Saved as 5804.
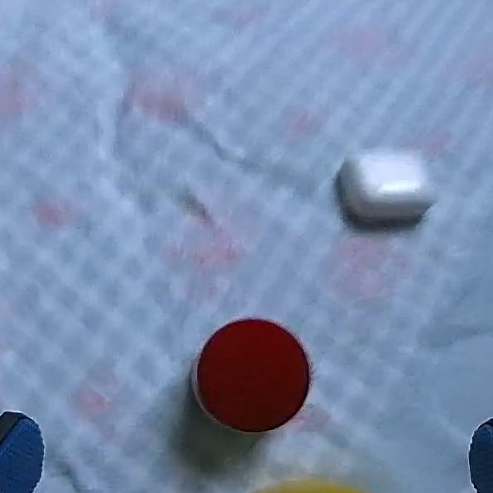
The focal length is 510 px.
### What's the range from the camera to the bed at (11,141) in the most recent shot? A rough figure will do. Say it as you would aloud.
Twenty-seven centimetres.

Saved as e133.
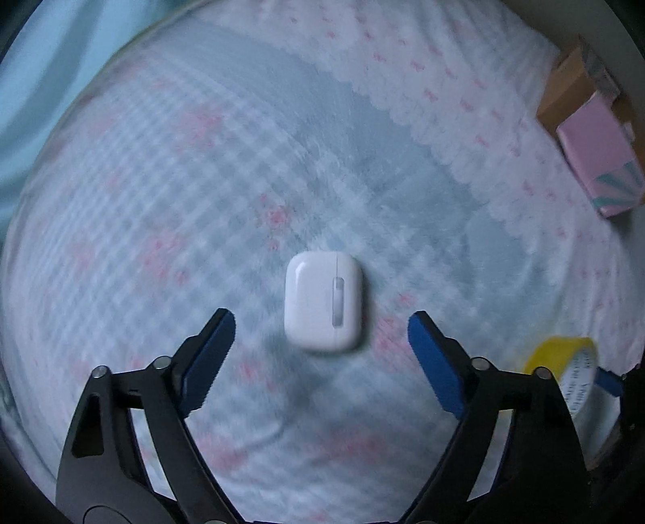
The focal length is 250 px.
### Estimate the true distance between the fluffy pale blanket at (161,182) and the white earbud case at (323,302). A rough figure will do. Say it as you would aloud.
Fourteen centimetres.

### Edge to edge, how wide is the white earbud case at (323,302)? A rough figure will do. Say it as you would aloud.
Four centimetres.

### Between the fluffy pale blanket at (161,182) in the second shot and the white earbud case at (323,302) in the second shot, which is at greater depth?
The fluffy pale blanket.

